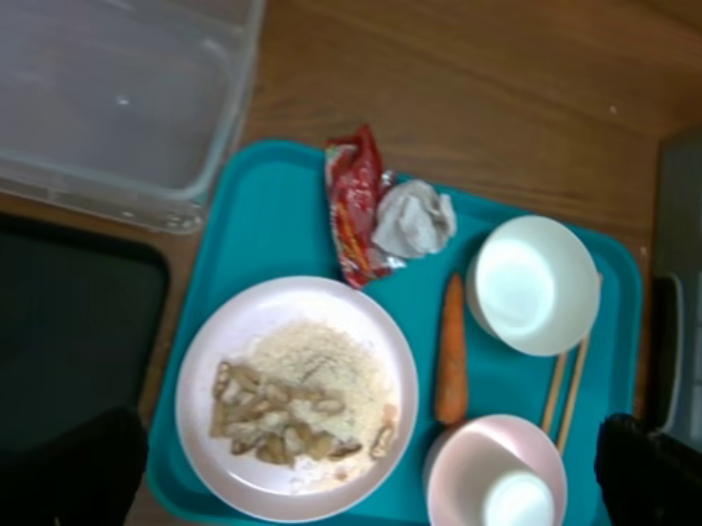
The estimated width of the plate near <259, 488> is 0.185 m.
Along the camera's viewing axis, the plate near <259, 488> is 0.362 m out.
